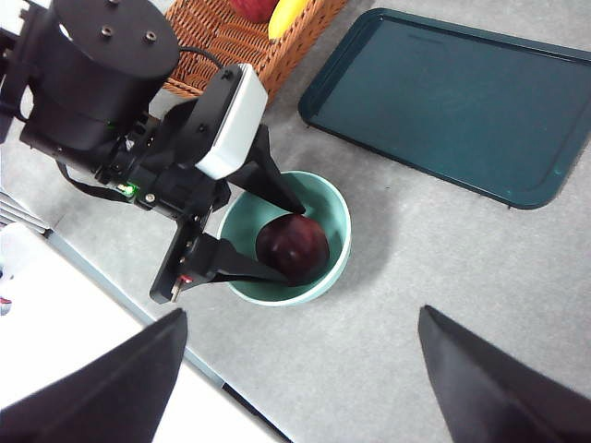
Q: in this photo, which way does the bowl at pixel (334, 214) have to slide to end up at the tray at pixel (452, 101): right or left?
A: right
Q: Regarding the picture, is the tray at pixel (452, 101) down or up from the plum at pixel (293, 248)?
A: up
Q: Toward the tray at pixel (452, 101): must the plum at pixel (293, 248) shift left or right in the frame?
A: right
Q: Would a 80 millimetres advance of the gripper leave its fingertips short of the spot where they're even with the plum at pixel (293, 248)? (Y/N)
A: Y
Q: Direction in the image for moving the tray at pixel (452, 101) to the bowl at pixel (334, 214)? Answer up or down.
A: down
Q: After the gripper moves 100 millimetres in its pointing direction, are the fingertips beyond the point level with the bowl at pixel (334, 214)? (Y/N)
A: N
